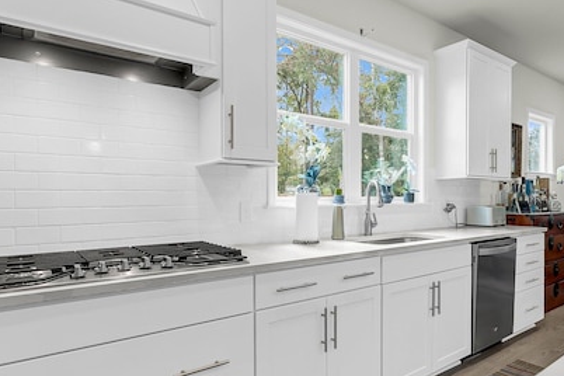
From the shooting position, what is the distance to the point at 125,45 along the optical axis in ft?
5.92

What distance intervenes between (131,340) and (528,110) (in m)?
5.07

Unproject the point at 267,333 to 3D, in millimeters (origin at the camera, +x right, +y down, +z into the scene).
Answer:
(-57, 637, 1787)

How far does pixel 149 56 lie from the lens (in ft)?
6.48

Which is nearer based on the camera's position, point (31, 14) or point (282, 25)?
point (31, 14)

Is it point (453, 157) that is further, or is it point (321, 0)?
point (453, 157)

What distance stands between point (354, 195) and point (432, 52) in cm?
161

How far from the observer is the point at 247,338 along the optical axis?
5.66 feet

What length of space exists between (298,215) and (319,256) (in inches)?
21.3

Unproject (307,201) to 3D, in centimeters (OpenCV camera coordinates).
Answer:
(16, 8, 242)

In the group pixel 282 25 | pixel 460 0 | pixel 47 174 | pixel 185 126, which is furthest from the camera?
pixel 460 0

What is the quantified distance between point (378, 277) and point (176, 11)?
1626mm

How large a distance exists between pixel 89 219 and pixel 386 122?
2356mm

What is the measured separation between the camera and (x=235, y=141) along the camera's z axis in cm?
213

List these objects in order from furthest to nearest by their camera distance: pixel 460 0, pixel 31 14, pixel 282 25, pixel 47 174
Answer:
1. pixel 460 0
2. pixel 282 25
3. pixel 47 174
4. pixel 31 14

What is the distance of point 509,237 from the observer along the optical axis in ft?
10.0

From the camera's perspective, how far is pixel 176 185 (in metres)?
2.28

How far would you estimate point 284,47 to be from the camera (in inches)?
112

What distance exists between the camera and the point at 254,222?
2.53 meters

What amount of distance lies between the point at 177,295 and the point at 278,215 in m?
1.13

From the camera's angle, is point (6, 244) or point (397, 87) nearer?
point (6, 244)

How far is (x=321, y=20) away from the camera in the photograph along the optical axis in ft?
9.52

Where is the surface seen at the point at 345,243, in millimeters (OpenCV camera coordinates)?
(403, 345, 2490)
